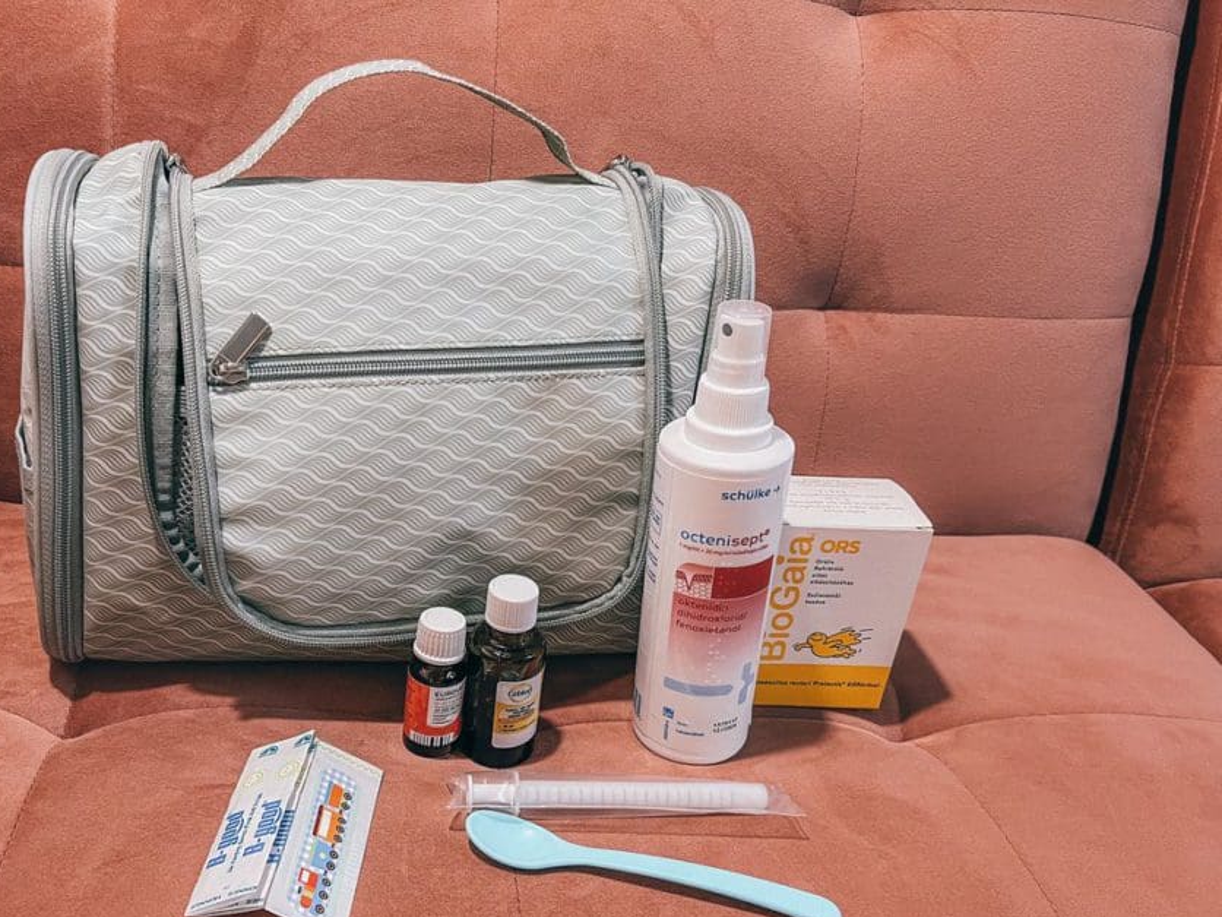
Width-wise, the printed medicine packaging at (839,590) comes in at 0.06 m.
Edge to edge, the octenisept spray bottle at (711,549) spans 0.05 m.
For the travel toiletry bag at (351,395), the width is 0.32 m.
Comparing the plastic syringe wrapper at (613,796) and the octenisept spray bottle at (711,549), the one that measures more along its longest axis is the octenisept spray bottle.
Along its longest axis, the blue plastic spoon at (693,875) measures 0.15 m.
